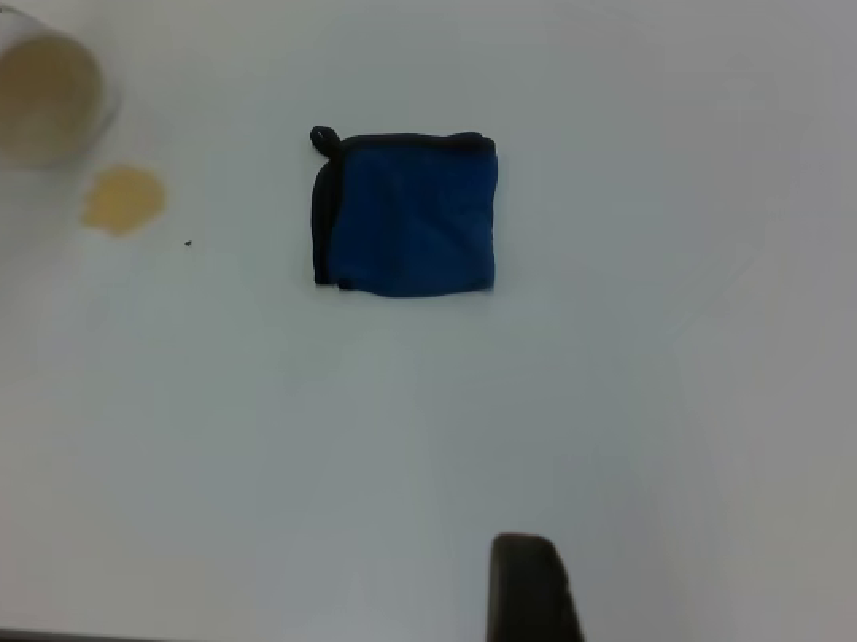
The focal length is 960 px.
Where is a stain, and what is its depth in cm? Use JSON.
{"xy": [123, 201], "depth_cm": 60.7}
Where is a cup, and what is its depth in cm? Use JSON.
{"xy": [32, 99], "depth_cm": 61.7}
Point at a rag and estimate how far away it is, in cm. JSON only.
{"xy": [409, 212], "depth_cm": 57.8}
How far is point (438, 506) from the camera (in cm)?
49.5
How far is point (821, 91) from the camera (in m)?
0.628
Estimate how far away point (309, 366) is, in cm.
54.1
